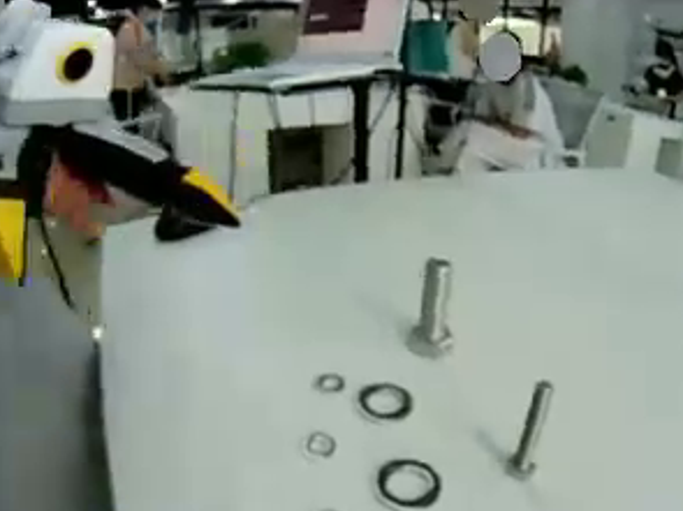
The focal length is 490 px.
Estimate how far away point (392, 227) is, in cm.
56.4
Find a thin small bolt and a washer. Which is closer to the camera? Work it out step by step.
Thin small bolt: pixel (431, 338), depth ~ 34.2 cm
Washer: pixel (406, 482), depth ~ 25.3 cm
Comparison: 25.3 < 34.2
Answer: washer
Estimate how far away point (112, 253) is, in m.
0.484
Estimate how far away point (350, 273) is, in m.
0.460
